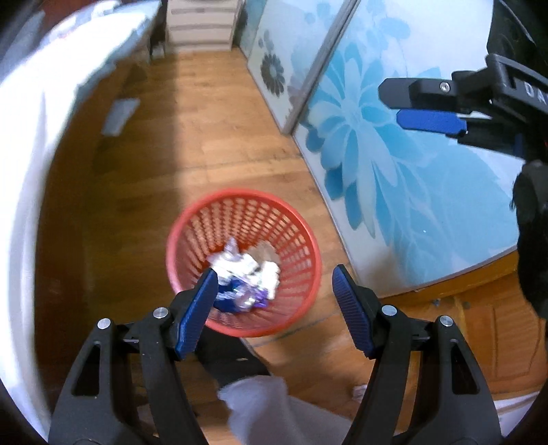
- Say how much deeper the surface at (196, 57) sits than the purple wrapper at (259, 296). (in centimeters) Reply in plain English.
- Roughly 56.9 cm farther from the camera.
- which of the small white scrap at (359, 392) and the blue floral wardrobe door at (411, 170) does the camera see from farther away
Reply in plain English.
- The small white scrap, by depth.
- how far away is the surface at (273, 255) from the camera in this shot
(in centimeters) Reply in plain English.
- Depth: 52.6 cm.
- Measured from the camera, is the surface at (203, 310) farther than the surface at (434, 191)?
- no
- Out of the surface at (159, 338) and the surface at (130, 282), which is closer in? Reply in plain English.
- The surface at (159, 338) sits closer.
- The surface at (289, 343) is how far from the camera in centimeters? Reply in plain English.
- About 53.9 cm from the camera.
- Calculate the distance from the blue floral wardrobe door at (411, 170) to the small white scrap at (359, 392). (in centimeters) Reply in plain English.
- Just about 69.4 cm.
